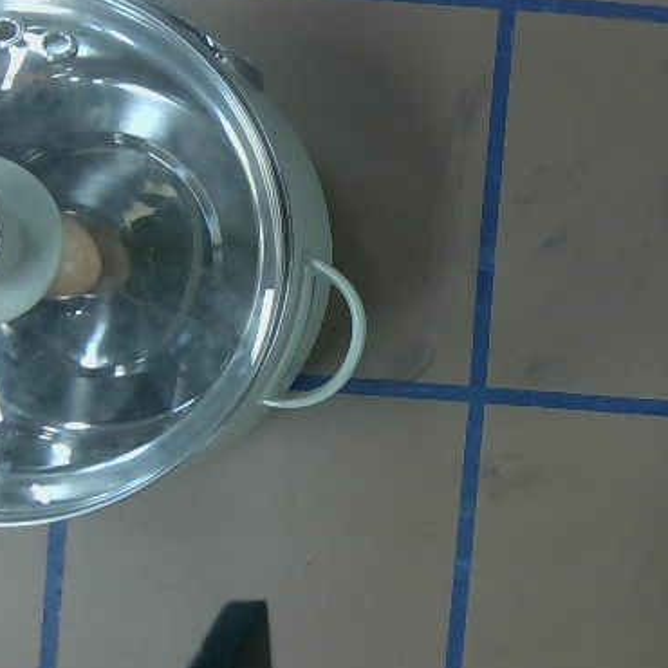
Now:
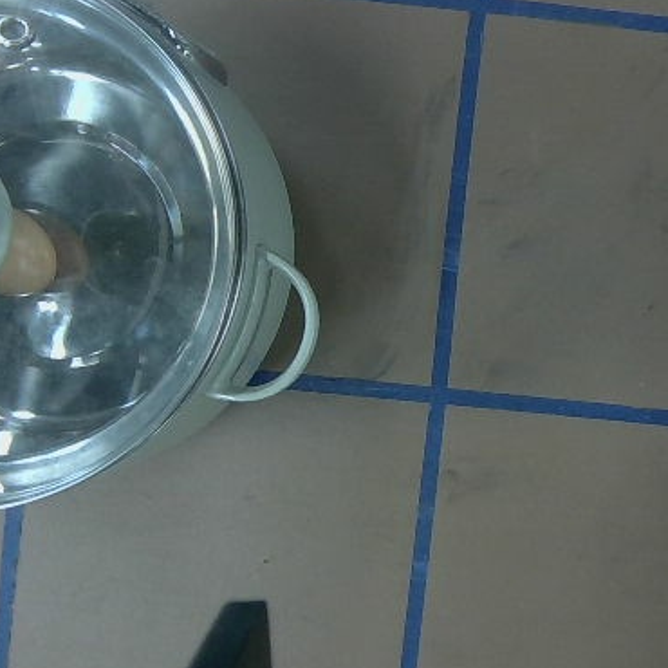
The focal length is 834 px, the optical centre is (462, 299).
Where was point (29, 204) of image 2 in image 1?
[71, 216]
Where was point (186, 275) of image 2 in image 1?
[229, 283]
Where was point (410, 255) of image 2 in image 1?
[446, 255]
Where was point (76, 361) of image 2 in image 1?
[119, 370]
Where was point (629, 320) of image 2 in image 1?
[666, 315]
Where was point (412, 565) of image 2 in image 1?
[455, 565]
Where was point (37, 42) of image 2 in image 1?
[79, 55]
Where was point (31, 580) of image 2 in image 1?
[78, 587]
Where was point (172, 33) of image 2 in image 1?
[210, 41]
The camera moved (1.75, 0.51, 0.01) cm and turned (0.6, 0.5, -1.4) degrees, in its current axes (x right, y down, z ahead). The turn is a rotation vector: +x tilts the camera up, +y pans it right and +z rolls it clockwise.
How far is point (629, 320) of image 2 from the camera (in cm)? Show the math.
In image 1: (666, 315)
Lens distortion: small
Corrected for the turn = (666, 315) rotated by (-0.6, -0.5, 1.4) degrees = (658, 329)
Shift in x = 658 − 629 = 29 px
Pixels from centre = 658 − 462 = 196 px
Depth = (focal length × move right − pixels from centre × move ahead) ÷ shift = (834 × 1.75 − 196 × 0.01) ÷ 29 = (1459.5 − 1.96) ÷ 29 = 1457.54 ÷ 29 = 50.3 cm
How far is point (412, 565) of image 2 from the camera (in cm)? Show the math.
In image 1: (455, 565)
Lens distortion: small
Corrected for the turn = (455, 565) rotated by (-0.6, -0.5, 1.4) degrees = (441, 574)
Shift in x = 441 − 412 = 29 px
Pixels from centre = 441 − 462 = -21 px
Depth = (focal length × move right − pixels from centre × move ahead) ÷ shift = (834 × 1.75 − (-21) × 0.01) ÷ 29 = (1459.5 − (-0.21)) ÷ 29 = 1459.71 ÷ 29 = 50.3 cm
